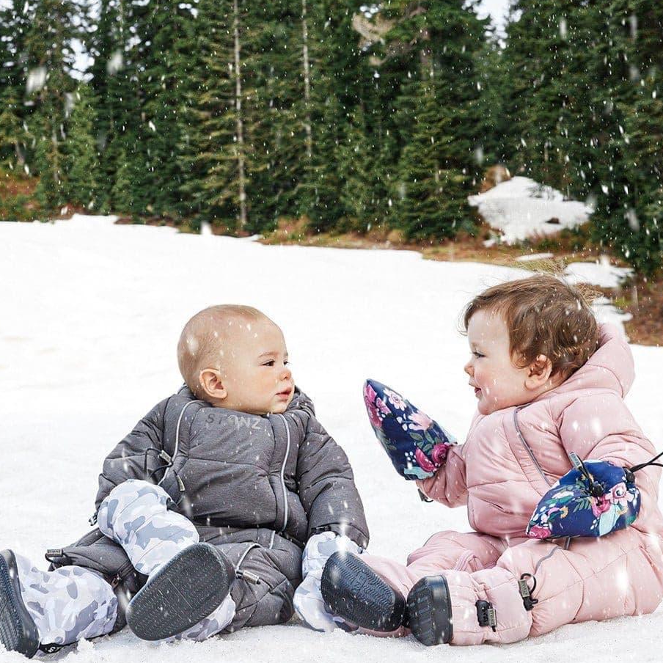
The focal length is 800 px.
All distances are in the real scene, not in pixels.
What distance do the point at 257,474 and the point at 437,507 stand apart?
1.70 meters

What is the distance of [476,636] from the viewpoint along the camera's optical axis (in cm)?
210

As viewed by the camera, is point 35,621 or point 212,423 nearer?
point 35,621

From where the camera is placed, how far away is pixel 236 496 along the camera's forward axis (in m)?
2.59

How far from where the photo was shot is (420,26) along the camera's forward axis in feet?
65.6

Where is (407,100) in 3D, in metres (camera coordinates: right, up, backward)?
(1.89, 5.77, -20.10)

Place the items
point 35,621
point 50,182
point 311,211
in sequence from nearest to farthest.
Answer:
point 35,621
point 311,211
point 50,182

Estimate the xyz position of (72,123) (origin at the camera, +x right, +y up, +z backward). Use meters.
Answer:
(-9.55, 7.68, -29.61)

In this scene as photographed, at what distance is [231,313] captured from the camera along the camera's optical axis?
9.26ft

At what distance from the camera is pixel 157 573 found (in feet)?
6.66

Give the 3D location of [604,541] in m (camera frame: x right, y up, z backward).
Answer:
(0.78, -0.60, -2.28)

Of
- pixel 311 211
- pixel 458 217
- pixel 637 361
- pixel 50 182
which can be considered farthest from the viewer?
pixel 50 182

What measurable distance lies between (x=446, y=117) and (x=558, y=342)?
17544mm

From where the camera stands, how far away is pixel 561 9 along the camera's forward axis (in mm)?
16474

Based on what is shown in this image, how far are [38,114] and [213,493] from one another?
101 feet

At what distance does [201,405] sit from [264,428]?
0.24m

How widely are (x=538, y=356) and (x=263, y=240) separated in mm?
20266

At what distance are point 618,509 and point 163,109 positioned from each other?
28.0 meters

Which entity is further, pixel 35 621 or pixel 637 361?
pixel 637 361

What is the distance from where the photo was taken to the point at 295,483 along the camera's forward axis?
279cm

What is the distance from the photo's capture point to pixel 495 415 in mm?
2653

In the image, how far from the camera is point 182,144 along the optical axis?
26.2 m

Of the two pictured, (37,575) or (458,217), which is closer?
(37,575)
